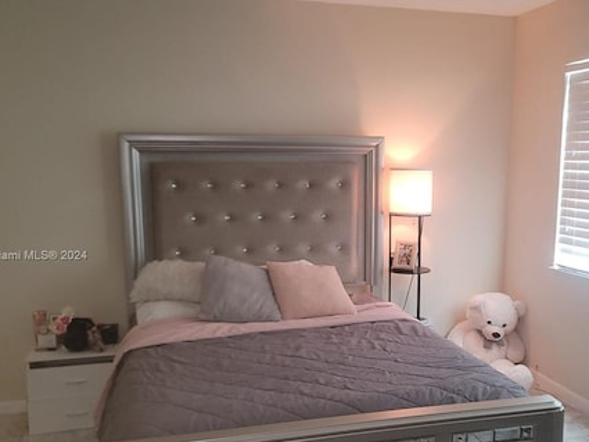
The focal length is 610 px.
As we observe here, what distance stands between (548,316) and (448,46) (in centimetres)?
184

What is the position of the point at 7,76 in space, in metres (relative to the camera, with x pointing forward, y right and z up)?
(3.48, -1.52, 0.76)

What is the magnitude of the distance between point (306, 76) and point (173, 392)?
2234mm

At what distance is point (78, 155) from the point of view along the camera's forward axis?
11.7ft

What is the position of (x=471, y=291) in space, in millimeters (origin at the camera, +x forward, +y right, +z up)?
(4160, 1235, -491)

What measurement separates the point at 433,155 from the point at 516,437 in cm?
233

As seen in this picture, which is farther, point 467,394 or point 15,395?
point 15,395

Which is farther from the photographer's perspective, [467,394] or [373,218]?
[373,218]

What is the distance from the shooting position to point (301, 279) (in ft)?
10.7

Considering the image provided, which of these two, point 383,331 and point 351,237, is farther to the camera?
point 351,237

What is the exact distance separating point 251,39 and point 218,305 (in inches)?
63.1

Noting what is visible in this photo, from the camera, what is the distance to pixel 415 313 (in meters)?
4.06

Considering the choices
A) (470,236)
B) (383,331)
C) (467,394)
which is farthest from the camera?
(470,236)

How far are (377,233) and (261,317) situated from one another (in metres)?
1.10

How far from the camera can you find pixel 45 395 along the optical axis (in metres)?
3.34

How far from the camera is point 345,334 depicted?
2878 millimetres

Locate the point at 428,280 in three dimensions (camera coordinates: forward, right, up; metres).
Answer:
(4.09, 0.91, -0.40)

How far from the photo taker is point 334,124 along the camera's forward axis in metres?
3.85

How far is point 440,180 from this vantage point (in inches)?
159

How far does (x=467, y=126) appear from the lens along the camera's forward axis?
404cm

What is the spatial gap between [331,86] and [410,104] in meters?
0.54

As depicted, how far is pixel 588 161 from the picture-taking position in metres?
3.36

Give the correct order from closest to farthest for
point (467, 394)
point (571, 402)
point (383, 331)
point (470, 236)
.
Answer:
point (467, 394) < point (383, 331) < point (571, 402) < point (470, 236)
